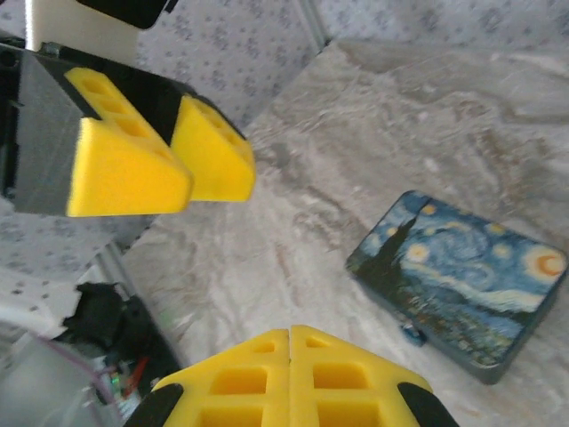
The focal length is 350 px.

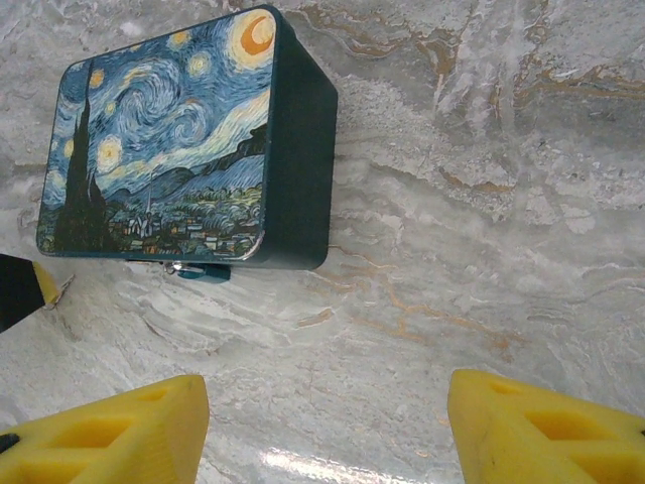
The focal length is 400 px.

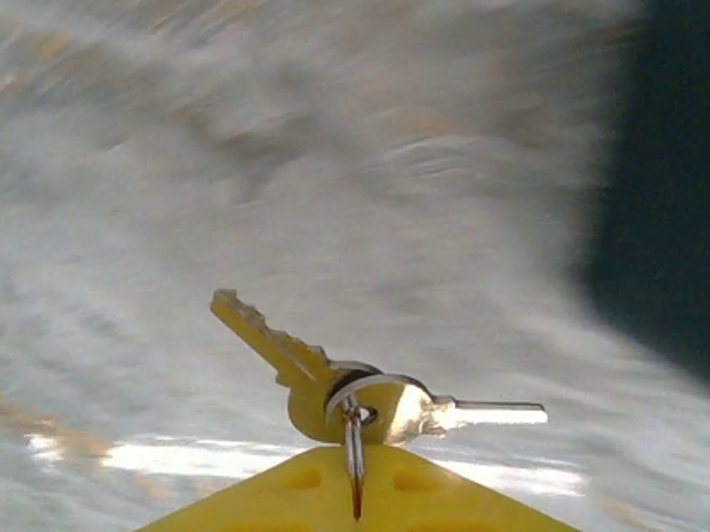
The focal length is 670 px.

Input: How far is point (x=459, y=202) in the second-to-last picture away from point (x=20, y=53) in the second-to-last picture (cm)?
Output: 50.9 cm
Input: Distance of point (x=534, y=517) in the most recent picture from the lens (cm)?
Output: 7.2 cm
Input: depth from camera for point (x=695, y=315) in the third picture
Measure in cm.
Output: 17.3 cm
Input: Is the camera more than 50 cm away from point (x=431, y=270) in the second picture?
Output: No
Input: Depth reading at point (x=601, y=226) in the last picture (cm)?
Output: 16.3 cm
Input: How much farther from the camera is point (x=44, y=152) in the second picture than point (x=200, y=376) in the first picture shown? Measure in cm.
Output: 32.2 cm
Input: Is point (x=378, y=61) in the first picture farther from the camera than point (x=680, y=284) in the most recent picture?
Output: Yes
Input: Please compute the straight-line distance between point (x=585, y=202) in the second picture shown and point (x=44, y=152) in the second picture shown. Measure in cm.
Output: 45.8 cm
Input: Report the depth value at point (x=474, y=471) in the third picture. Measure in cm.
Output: 17.2 cm
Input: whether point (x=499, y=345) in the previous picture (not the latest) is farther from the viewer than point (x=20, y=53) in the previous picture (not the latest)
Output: No
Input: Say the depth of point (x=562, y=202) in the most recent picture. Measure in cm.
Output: 16.1 cm
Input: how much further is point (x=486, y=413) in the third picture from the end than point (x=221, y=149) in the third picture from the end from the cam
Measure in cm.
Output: 16.6 cm
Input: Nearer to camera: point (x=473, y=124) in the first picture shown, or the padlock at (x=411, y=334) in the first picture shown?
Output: The padlock at (x=411, y=334) in the first picture shown
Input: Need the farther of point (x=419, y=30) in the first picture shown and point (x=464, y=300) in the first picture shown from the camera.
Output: Point (x=419, y=30) in the first picture shown
